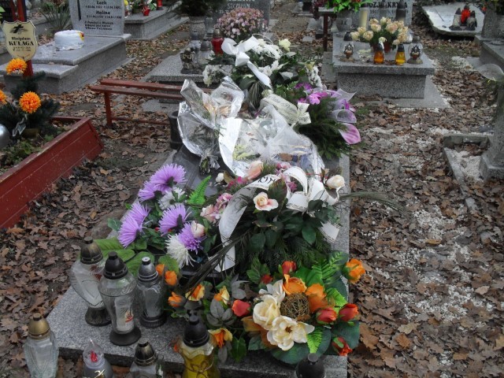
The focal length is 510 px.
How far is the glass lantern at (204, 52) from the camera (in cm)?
479.1
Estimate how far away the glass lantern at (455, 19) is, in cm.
633.1
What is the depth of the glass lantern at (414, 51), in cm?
474.2
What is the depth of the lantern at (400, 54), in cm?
414.5
